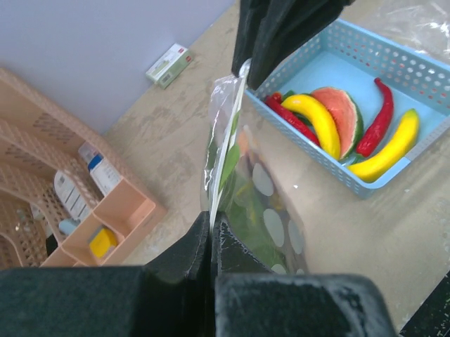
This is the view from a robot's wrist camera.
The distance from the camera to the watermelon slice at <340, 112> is 45.9cm.
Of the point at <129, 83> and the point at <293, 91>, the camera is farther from the point at <129, 83>.
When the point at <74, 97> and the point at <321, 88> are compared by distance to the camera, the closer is the point at <321, 88>.
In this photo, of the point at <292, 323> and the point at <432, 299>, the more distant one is the point at <432, 299>.
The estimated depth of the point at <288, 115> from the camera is 47.9cm.
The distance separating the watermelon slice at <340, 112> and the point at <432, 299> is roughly 29.7cm.
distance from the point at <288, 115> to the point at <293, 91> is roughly 9.0cm
